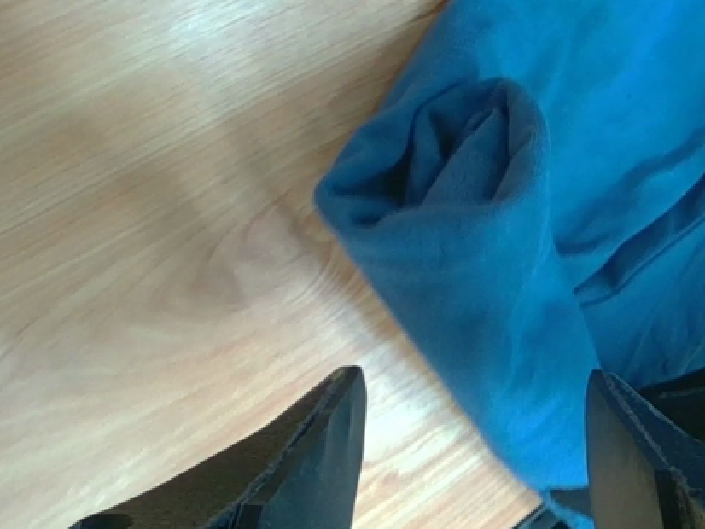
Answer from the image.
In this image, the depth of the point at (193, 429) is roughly 18 cm.
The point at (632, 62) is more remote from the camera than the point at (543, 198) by 4 cm.
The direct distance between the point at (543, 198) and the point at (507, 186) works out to 1 cm.
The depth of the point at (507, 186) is 14 cm.
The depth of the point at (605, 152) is 20 cm.
